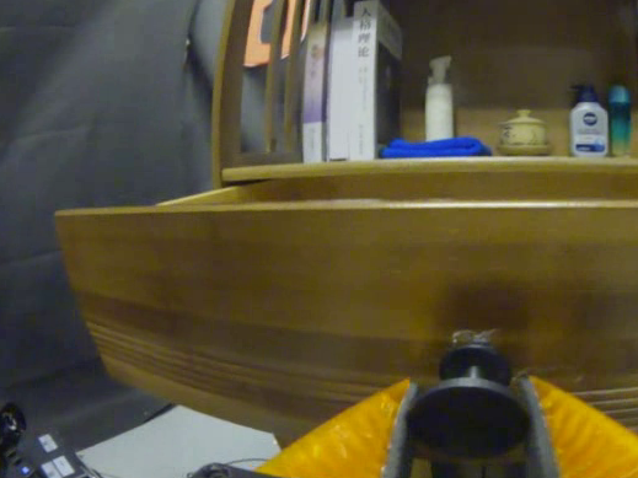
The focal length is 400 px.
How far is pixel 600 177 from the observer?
0.260m

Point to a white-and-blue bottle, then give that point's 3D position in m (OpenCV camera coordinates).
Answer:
(589,123), at (0.394, -0.208, 0.472)

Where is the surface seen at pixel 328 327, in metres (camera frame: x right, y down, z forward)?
(0.002, 0.040, 0.156)

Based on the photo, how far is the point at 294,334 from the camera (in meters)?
0.164

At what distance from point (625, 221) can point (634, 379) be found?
7.5 cm

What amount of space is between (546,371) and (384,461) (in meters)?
0.077

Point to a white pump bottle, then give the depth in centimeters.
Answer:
[440, 98], 55.8 centimeters

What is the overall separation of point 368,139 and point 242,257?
0.384 meters

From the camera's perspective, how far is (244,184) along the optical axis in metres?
0.405

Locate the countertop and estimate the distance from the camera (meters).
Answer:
(493, 170), 0.288 meters

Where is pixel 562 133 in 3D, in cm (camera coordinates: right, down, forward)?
(37.7, -20.0, 52.5)

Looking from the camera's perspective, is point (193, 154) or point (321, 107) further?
point (193, 154)

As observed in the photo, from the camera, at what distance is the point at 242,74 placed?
0.403 m

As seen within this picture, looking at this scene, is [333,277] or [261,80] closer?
[333,277]

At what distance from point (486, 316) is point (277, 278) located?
0.083 m

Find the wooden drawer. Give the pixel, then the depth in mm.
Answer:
[493, 294], 126 mm

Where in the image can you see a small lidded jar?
(523, 133)

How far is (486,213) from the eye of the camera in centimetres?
12.3

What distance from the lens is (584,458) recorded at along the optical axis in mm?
68

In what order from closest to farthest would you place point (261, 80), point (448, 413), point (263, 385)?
point (448, 413) → point (263, 385) → point (261, 80)

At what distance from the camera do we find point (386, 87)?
21.25 inches

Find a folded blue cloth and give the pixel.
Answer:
[435, 148]

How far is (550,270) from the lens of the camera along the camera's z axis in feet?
0.382
